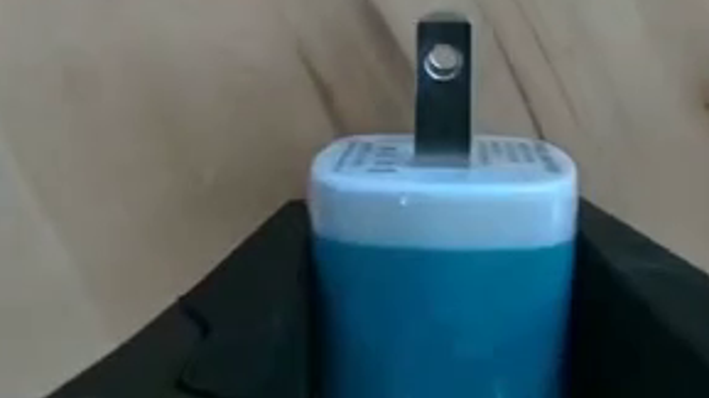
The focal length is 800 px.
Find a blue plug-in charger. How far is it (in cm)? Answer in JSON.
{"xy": [442, 207], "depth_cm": 8.1}
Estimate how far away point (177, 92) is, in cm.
11.5
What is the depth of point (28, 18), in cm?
11.4
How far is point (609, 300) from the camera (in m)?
0.082
